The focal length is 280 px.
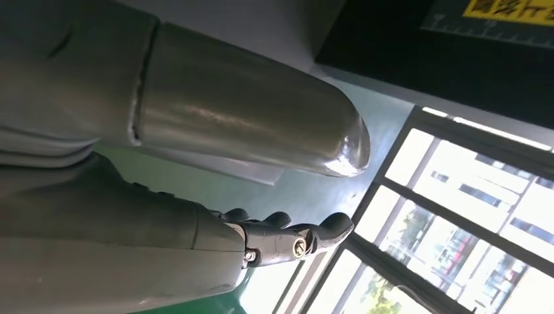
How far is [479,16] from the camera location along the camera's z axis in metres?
0.184

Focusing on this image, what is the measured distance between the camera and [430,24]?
0.202 m

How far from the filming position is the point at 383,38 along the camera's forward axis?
22.2 cm

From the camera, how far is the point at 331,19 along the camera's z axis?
0.824 ft

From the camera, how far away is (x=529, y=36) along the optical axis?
0.167m

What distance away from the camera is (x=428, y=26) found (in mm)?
203

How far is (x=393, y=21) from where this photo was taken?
219 mm
